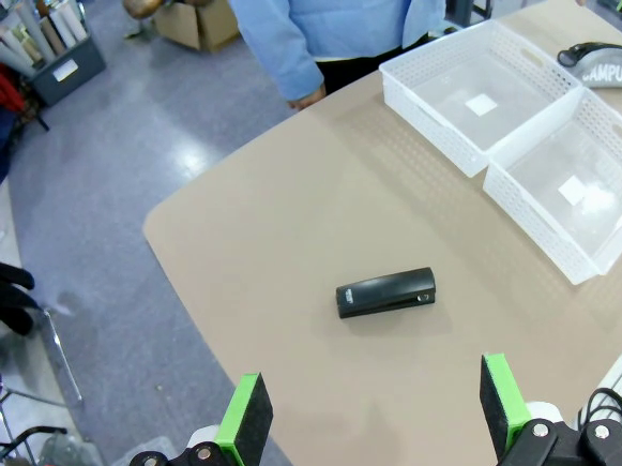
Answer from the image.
Taking its longest dimension, the black stapler at 385,292 measures about 114 millimetres.
Judging by eye, the black stapler at 385,292 is 434 millimetres from the camera.
